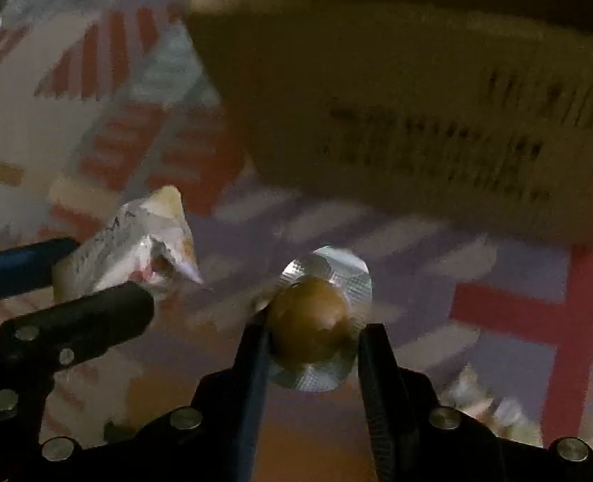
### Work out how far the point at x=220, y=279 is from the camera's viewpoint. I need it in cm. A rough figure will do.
28

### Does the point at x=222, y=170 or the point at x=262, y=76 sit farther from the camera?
point at x=222, y=170

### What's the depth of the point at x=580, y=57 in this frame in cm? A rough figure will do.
12

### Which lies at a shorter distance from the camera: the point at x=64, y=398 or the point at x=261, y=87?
point at x=261, y=87

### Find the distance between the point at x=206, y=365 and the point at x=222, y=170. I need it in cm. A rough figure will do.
15

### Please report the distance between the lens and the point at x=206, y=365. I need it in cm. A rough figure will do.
25

